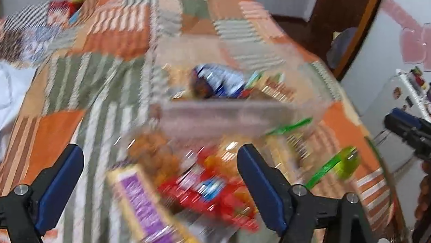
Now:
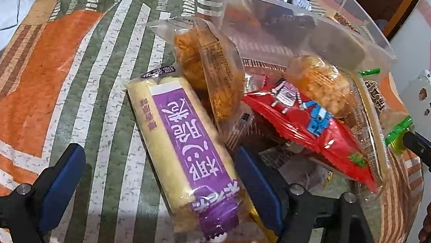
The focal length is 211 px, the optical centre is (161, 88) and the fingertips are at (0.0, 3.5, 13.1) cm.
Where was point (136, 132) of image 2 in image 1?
[113, 200]
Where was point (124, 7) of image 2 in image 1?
[96, 108]
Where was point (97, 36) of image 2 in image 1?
[80, 135]
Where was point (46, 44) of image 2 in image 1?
[43, 138]
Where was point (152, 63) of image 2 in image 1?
[120, 152]
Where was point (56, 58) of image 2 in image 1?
[53, 150]
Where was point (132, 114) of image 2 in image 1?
[109, 191]
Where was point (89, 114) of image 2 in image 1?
[84, 191]
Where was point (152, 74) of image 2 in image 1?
[119, 164]
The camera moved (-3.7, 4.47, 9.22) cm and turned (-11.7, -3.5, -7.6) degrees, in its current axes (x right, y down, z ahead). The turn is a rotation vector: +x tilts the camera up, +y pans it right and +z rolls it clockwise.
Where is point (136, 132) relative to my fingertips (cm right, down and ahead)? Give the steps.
Same point in image 1: (113, 200)
Lens distortion: too large to triangulate
Depth ≈ 14.2 cm
Right of the camera = (x - centre x) * depth / focal length = (136 - 161) * 14.2 / 211 = -1.7 cm
Down from the camera = (y - centre y) * depth / focal length = (132 - 88) * 14.2 / 211 = 3.0 cm
Offset = (right, down, depth) - fingertips = (-1.7, 3.0, 14.2) - (0.0, 3.5, 13.1) = (-1.7, -0.5, 1.1) cm
Between the fingers? maybe
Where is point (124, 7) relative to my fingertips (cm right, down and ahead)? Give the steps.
Same point in image 1: (96, 108)
Lens distortion: too large to triangulate
Depth ≈ 21.2 cm
Right of the camera ≈ -4.0 cm
Down from the camera ≈ -8.7 cm
Offset = (right, down, depth) - fingertips = (-4.0, -8.7, 21.2) - (0.0, 3.5, 13.1) = (-4.0, -12.2, 8.1) cm
Between the fingers? no
